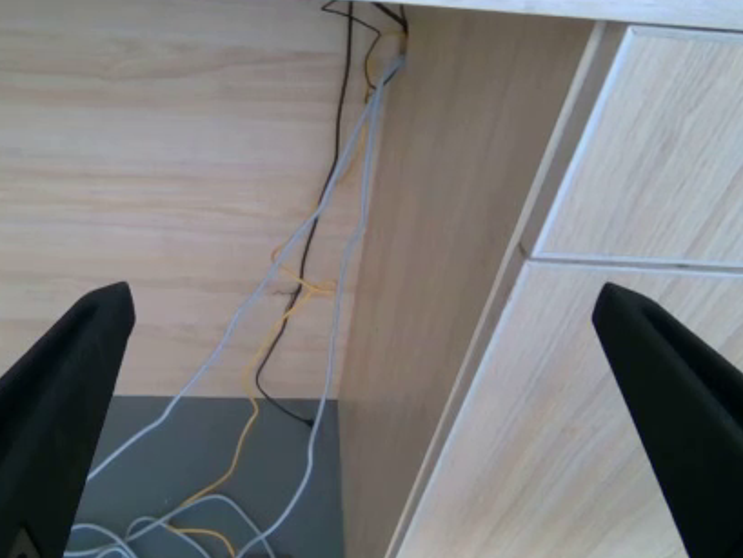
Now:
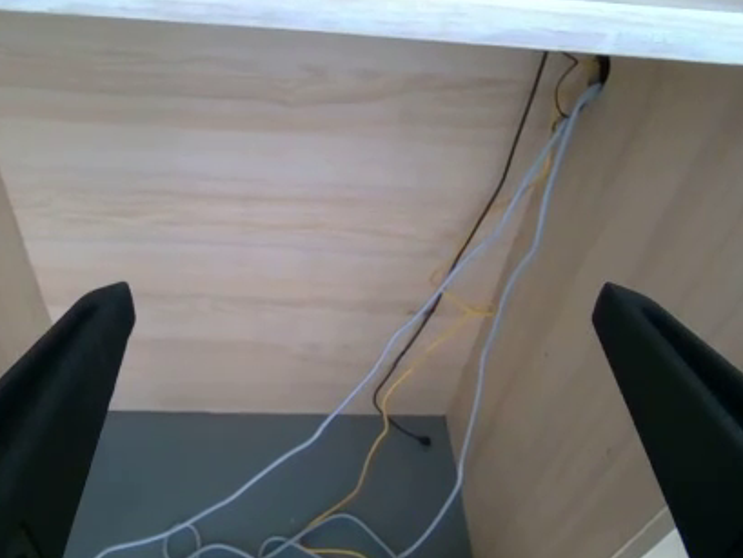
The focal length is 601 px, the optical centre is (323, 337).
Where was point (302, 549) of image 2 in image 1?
[170, 529]
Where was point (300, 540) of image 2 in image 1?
[169, 520]
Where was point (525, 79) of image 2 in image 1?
[337, 51]
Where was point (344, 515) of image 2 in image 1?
[217, 496]
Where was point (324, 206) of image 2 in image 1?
[166, 183]
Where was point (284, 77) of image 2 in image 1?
[95, 51]
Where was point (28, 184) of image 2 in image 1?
out of view
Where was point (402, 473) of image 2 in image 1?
[282, 456]
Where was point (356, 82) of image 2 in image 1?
[169, 56]
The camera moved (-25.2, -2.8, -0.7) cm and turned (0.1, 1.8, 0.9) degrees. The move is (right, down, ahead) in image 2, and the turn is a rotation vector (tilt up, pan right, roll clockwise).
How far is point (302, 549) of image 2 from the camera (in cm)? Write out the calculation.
In image 1: (170, 529)
Lens distortion: small
Without the rotation = (170, 529) rotated by (-0.1, -1.8, -0.9) degrees = (153, 534)
Disparity in x = 153 - 302 = -149 px
Pixels from centre = 153 - 323 = -170 px
Depth = (focal length × move right - pixels from centre × move ahead) / disparity = (601 × (-25.2) - (-170) × (-0.7)) / (-149) = (-15145.2 - 119) / (-149) = -15264.2 / (-149) = 102.4 cm
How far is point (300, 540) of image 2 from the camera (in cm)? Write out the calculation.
In image 1: (169, 520)
Lens distortion: small
Without the rotation = (169, 520) rotated by (-0.1, -1.8, -0.9) degrees = (152, 525)
Disparity in x = 152 - 300 = -148 px
Pixels from centre = 152 - 323 = -171 px
Depth = (focal length × move right - pixels from centre × move ahead) / disparity = (601 × (-25.2) - (-171) × (-0.7)) / (-148) = (-15145.2 - 119.7) / (-148) = -15264.9 / (-148) = 103.1 cm
